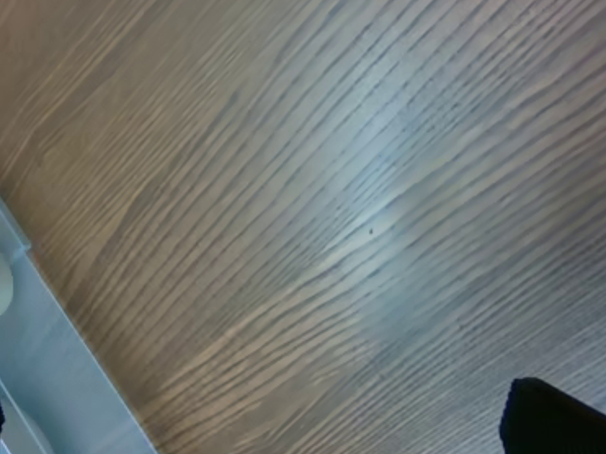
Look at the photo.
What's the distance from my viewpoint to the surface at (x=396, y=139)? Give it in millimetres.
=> It's roughly 328 mm from the lens.
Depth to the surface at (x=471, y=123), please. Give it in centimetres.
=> Depth: 31.5 cm.
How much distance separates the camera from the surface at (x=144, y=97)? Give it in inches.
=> That's 14.6 in.
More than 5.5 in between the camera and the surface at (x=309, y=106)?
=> yes
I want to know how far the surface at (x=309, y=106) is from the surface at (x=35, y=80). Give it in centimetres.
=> roughly 22.6 cm
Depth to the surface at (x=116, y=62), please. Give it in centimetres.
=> I'd say 37.3 cm.
